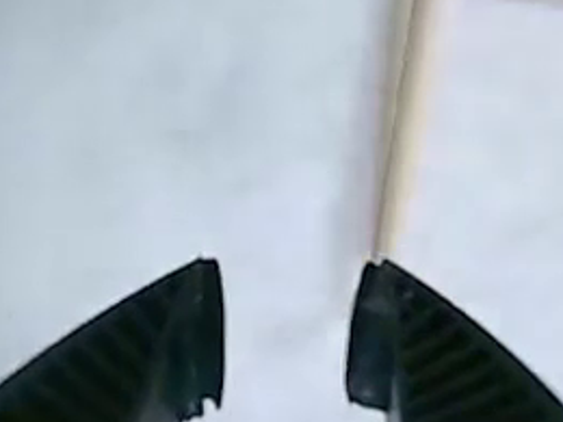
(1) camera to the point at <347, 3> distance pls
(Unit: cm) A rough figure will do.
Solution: 22 centimeters.
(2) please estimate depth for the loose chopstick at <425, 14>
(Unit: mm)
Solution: 219 millimeters.
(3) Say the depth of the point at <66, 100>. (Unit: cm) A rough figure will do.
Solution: 21 centimeters.
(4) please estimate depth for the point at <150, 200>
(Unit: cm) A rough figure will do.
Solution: 22 centimeters.
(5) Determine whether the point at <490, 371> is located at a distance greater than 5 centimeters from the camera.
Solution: Yep.
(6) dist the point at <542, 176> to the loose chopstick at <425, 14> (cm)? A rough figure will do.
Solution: 5 centimeters.
